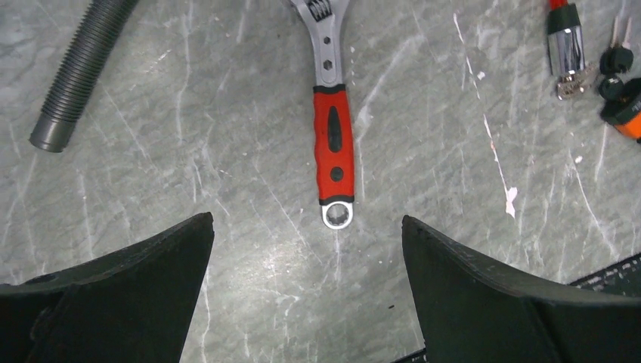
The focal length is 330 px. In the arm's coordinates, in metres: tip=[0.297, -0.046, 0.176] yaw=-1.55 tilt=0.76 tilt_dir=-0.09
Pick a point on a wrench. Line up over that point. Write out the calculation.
Wrench: at (330, 177)
Where the gripper would land: (296, 179)
Gap right in the image ≈ 0.031 m
Gap up in the image ≈ 0.003 m
Image right, in the arm's axes = (cos(yaw), sin(yaw)) = (cos(-1.55), sin(-1.55)) = (0.021, -1.000)
Image up, in the arm's axes = (-sin(yaw), cos(yaw)) = (1.000, 0.021)
Move = gap right × image right + gap up × image up = 0.031 × (0.021, -1.000) + 0.003 × (1.000, 0.021) = (0.004, -0.031) m
New position = tip + move = (0.297, -0.046) + (0.004, -0.031) = (0.301, -0.077) m
Length of the move = √(0.004² + (-0.031)²) = 0.031 m
Lined up before moving (within 0.02 m)? 0.031 ≥ 0.02, so no
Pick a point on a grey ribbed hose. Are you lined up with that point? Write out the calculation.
Grey ribbed hose: at (100, 20)
Where the gripper would land: (296, 179)
Gap right in the image ≈ -0.155 m
Gap up in the image ≈ 0.130 m
Image right, in the arm's axes = (cos(yaw), sin(yaw)) = (cos(-1.55), sin(-1.55)) = (0.021, -1.000)
Image up, in the arm's axes = (-sin(yaw), cos(yaw)) = (1.000, 0.021)
Move = gap right × image right + gap up × image up = -0.155 × (0.021, -1.000) + 0.130 × (1.000, 0.021) = (0.127, 0.158) m
New position = tip + move = (0.297, -0.046) + (0.127, 0.158) = (0.424, 0.112) m
Length of the move = √(0.127² + 0.158²) = 0.203 m
Lined up (within 0.02 m)? 0.203 ≥ 0.02, so no
